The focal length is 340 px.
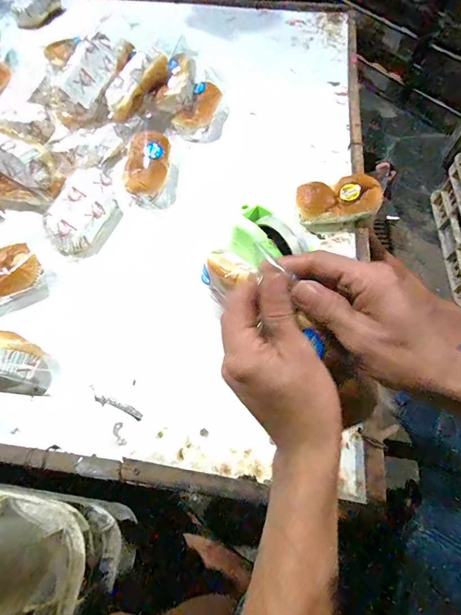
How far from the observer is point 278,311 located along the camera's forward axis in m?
0.23

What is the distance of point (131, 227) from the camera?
0.58 meters

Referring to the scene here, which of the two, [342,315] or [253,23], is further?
[253,23]

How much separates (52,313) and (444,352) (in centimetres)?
48.1

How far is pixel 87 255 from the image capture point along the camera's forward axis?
0.55 meters

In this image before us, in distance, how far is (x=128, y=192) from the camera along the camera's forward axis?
575 mm

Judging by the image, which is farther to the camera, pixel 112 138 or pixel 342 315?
pixel 112 138

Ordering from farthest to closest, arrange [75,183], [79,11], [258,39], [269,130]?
[79,11], [258,39], [269,130], [75,183]

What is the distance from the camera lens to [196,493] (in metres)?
0.38

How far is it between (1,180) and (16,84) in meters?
0.29

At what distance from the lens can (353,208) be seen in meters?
0.56

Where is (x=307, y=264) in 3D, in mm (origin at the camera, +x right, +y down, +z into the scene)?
(54, -30, 237)

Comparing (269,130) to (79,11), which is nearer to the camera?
(269,130)

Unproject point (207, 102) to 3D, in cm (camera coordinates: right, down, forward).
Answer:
(-4.8, -42.8, 71.4)

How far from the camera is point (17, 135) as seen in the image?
0.56 metres

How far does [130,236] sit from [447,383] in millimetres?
505

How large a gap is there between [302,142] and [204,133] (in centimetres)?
20.4

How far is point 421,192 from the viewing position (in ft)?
3.55

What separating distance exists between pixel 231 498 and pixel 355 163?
1.990ft

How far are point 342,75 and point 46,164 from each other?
72.2cm

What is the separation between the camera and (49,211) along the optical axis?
20.49 inches

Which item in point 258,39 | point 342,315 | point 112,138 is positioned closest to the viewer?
point 342,315

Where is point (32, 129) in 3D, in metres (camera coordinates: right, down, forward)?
(-0.341, -0.306, 0.589)
